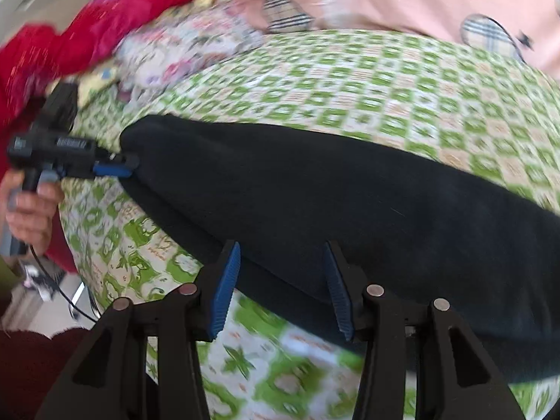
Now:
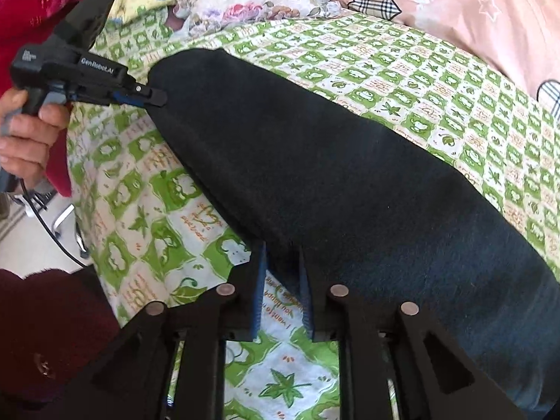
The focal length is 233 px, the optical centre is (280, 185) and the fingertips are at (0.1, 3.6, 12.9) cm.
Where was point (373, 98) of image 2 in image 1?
[290, 109]
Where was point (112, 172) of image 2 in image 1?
[99, 231]
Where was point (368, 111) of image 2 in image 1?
[284, 123]
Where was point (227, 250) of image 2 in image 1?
[179, 262]
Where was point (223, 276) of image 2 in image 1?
[182, 282]
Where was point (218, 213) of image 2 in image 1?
[173, 239]
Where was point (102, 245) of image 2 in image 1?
[101, 286]
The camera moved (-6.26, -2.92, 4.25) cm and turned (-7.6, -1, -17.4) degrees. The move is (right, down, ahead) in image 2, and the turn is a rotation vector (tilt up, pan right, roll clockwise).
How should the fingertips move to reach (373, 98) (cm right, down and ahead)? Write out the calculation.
Same point in image 1: (290, 109)
Lens distortion: too large to triangulate
Depth ≈ 27.2 cm
Right of the camera ≈ 12.3 cm
Down from the camera ≈ -11.5 cm
From the fingertips = (right, down, depth) - fingertips = (12.3, -11.5, 27.2) - (0.1, 3.6, 12.9) = (12.2, -15.1, 14.3) cm
Between the fingers? no
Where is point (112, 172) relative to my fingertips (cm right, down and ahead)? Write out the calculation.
Same point in image 1: (99, 231)
Lens distortion: significant, but it mostly cancels in the depth
Corrected for the turn = (99, 231) rotated by (7.6, 1, 17.4) degrees = (105, 145)
Shift in y = 145 - 172 = -27 px
Pixels from centre = 145 - 185 = -40 px
Depth = (focal length * move down - pixels from centre * move ahead) / shift = (233 * (-2.92) - (-40) * 4.25) / (-27) = (-680.36 - (-170)) / (-27) = -510.36 / (-27) = 18.9 cm
Right of the camera ≈ -16.8 cm
Down from the camera ≈ -1.4 cm
From the fingertips = (right, down, depth) - fingertips = (-16.8, -1.4, 18.9) - (0.1, 3.6, 12.9) = (-16.9, -5.0, 6.0) cm
Between the fingers? no
